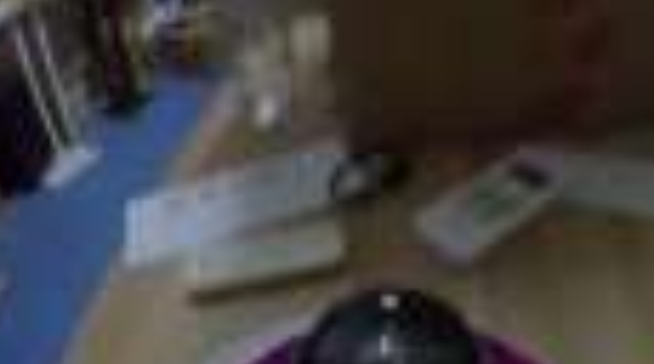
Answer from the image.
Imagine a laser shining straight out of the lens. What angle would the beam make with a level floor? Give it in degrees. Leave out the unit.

36

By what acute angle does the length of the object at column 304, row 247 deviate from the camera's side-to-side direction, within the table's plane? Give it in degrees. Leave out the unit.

9

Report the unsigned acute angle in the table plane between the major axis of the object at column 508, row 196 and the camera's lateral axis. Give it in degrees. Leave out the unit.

35

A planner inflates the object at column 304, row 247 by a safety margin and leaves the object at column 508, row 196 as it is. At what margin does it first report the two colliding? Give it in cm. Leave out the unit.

5

